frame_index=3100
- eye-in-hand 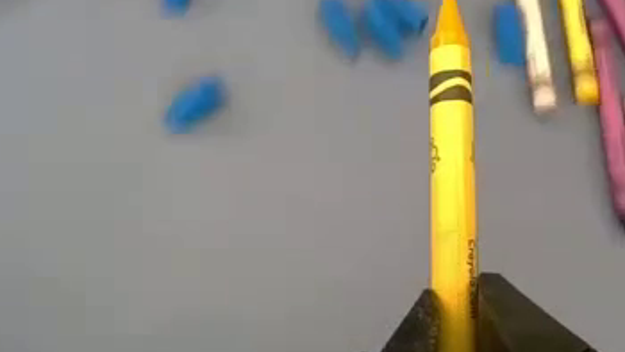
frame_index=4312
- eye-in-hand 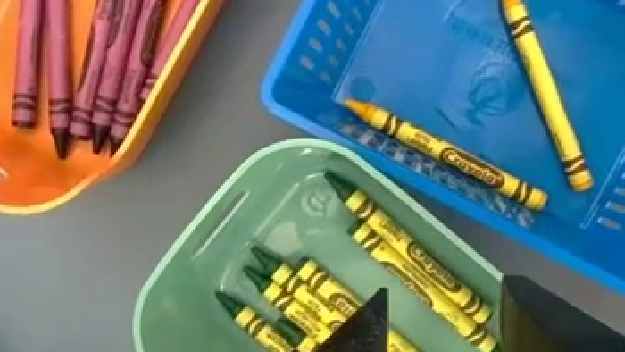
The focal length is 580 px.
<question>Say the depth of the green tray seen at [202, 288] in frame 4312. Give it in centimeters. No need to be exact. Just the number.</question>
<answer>24</answer>
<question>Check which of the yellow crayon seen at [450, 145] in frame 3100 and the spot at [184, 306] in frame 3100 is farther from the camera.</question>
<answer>spot at [184, 306] in frame 3100</answer>
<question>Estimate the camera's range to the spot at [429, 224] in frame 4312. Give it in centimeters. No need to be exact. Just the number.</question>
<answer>19</answer>
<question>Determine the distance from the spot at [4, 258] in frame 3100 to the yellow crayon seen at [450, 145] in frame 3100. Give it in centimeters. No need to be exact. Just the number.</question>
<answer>18</answer>
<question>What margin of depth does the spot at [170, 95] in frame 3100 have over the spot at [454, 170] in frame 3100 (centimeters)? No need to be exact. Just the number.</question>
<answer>13</answer>
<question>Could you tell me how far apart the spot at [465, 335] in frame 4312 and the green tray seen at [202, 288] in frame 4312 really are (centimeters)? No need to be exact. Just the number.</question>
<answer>11</answer>
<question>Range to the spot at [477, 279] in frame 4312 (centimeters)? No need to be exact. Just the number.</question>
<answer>23</answer>
